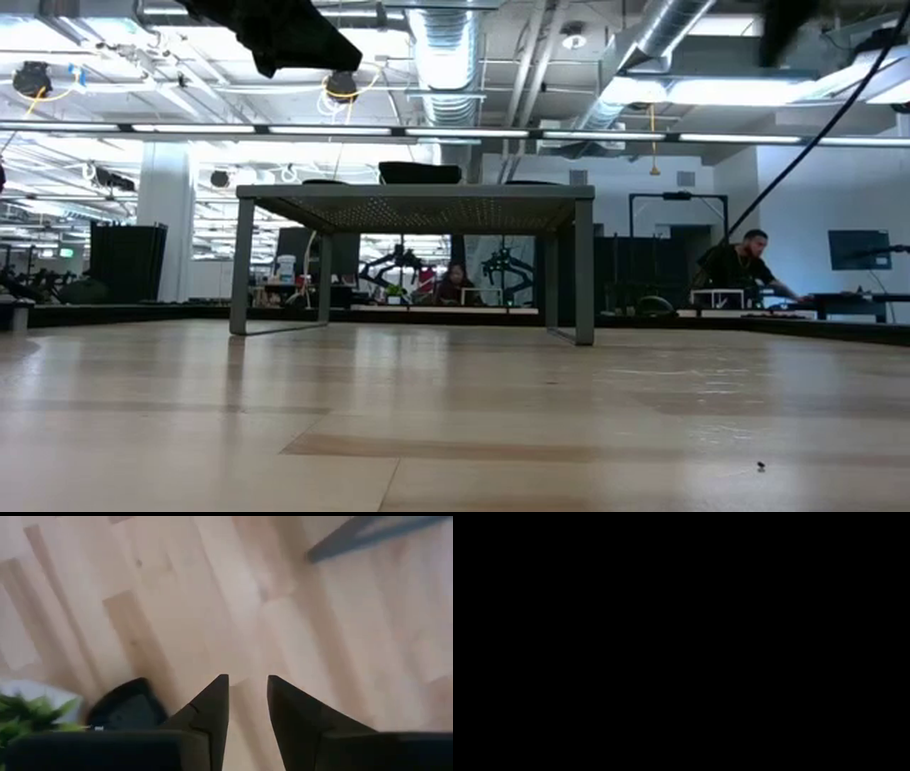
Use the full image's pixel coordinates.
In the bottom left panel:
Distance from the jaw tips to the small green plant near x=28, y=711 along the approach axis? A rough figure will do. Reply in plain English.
The forward offset of the small green plant near x=28, y=711 from the gripper's fingertips along the tool axis is 10 cm.
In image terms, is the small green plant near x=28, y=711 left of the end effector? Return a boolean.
True
